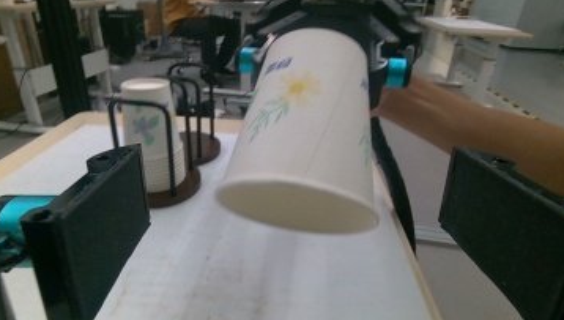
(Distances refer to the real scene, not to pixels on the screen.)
**Question:** Say how far the point at x=503, y=35 is from the point at x=295, y=2.
**Answer:** approximately 3.216 m

**Question:** Which one is closer up, the point at x=11, y=158 or the point at x=377, y=84?
**Answer:** the point at x=377, y=84

**Question:** Looking at this photo, what's the depth of the point at x=0, y=144?
**Answer:** approximately 1.820 m

**Question:** Which lies at a shorter distance from the camera: the point at x=295, y=2 or the point at x=503, y=35?
**Answer:** the point at x=295, y=2

**Question:** What's the z-distance of the point at x=104, y=79 from the camera?
**Answer:** approximately 2.625 m

**Question:** Between the point at x=104, y=79 and the point at x=0, y=144, what's the distance?
**Answer:** approximately 0.991 m

